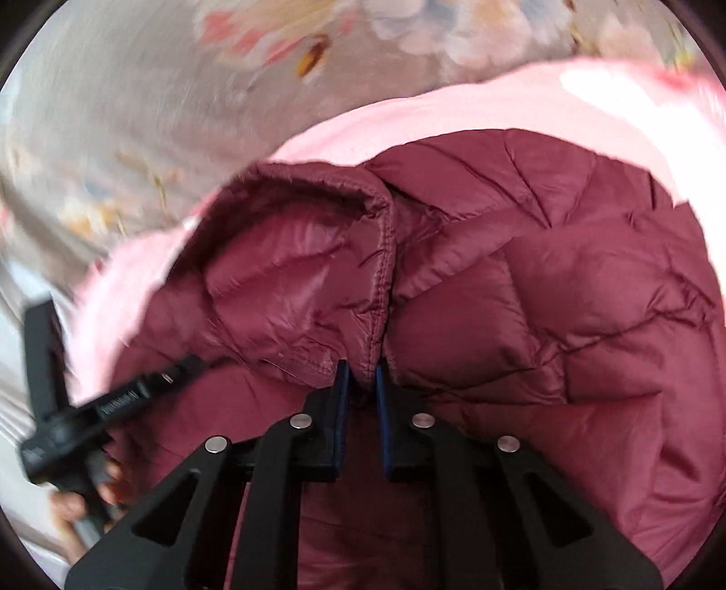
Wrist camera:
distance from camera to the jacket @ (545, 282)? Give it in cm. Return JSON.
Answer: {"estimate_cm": 7.5}
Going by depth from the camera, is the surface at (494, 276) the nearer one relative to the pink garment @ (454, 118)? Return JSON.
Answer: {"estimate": true}
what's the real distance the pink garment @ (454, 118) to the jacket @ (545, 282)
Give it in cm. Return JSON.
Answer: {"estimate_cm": 17.3}
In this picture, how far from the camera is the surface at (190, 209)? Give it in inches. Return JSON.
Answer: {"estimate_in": 15.1}
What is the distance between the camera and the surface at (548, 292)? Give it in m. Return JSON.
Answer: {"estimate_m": 0.073}
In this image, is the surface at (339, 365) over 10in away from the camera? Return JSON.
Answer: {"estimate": false}
